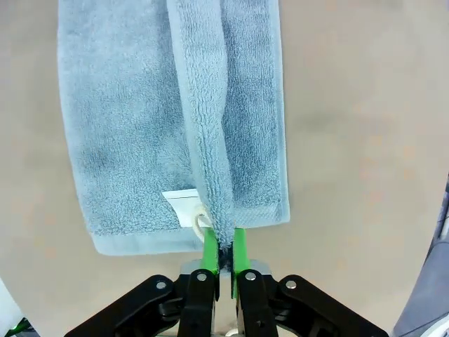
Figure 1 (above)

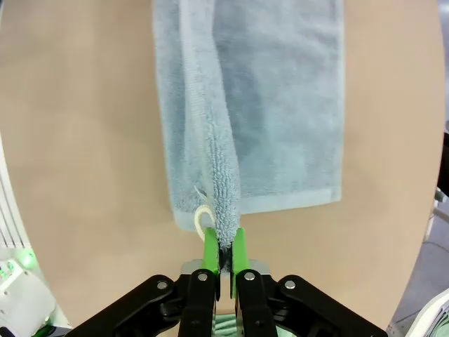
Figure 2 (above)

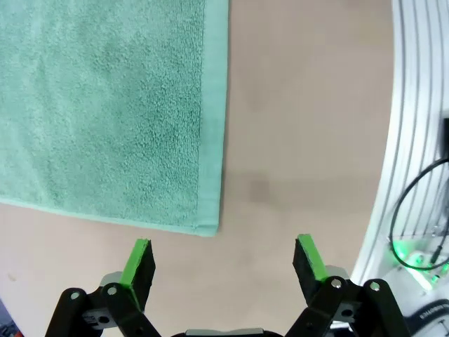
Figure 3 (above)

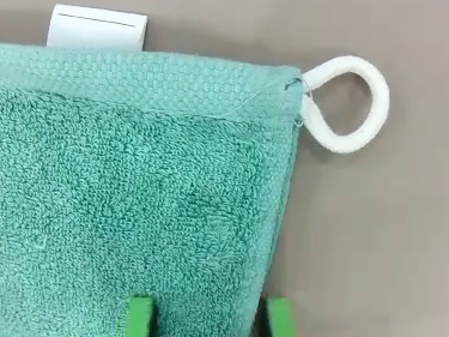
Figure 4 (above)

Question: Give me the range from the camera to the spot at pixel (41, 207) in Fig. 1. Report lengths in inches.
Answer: Around 8.0 inches.

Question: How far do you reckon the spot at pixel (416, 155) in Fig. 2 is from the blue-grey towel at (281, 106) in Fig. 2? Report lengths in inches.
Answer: Around 8.5 inches.

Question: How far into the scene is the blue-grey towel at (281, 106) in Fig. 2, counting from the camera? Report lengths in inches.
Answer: Around 9.5 inches.

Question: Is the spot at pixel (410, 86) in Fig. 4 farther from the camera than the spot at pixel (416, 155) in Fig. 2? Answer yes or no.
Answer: No.

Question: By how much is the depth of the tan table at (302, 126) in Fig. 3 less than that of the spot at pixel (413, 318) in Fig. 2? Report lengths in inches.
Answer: 17.6 inches.

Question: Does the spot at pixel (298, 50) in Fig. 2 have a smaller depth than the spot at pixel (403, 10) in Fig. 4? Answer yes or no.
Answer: No.

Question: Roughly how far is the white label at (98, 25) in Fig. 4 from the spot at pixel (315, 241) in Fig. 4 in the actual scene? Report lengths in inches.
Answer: Around 3.9 inches.

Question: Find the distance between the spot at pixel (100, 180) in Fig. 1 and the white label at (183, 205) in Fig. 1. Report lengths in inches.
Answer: Around 2.9 inches.

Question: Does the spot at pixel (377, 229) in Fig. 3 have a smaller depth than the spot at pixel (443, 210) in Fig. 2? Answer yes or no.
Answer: Yes.

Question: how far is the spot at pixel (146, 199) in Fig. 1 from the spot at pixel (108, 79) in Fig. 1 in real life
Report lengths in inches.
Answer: Around 3.9 inches.

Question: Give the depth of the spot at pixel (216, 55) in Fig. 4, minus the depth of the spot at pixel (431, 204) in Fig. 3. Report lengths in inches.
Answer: -8.7 inches.

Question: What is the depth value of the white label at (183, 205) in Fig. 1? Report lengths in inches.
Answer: Around 7.9 inches.

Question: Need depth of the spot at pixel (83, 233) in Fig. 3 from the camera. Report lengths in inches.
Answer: Around 9.5 inches.

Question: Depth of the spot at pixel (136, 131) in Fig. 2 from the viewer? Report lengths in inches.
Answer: Around 9.3 inches.

